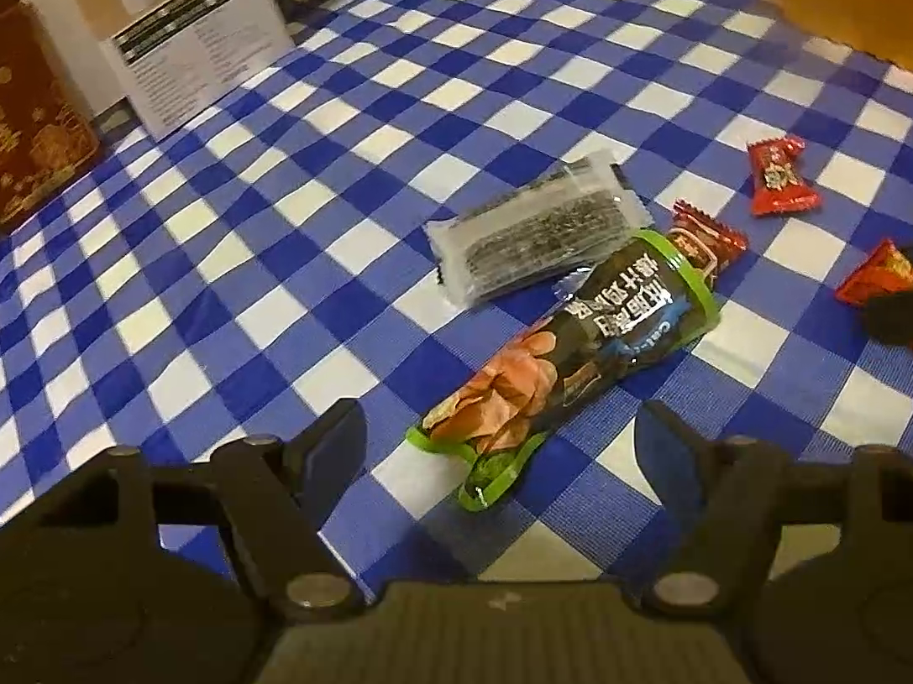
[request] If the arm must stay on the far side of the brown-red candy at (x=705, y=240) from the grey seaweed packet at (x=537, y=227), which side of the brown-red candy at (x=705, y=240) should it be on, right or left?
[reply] right
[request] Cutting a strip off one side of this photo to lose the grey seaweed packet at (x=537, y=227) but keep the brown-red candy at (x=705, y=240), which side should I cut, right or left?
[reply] left
